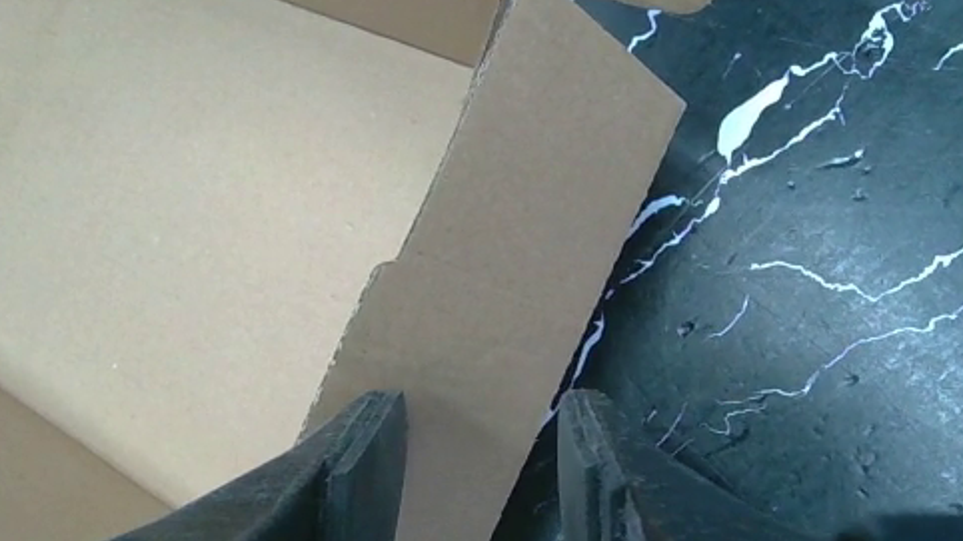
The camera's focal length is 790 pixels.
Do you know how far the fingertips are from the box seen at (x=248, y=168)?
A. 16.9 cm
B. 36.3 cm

A.

